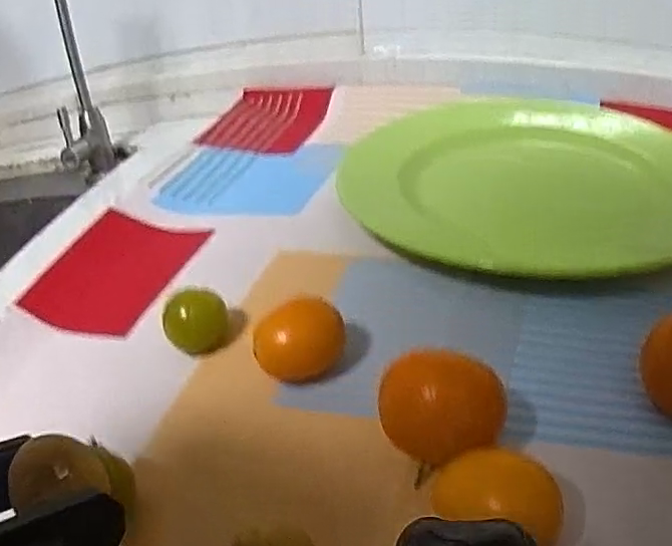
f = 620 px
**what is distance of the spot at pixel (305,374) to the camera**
Estimated at 230mm.

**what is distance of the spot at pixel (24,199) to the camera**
Estimated at 543mm.

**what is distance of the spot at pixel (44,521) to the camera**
Estimated at 113mm.

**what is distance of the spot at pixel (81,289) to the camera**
Estimated at 323mm.

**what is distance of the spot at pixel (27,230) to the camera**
Estimated at 526mm.

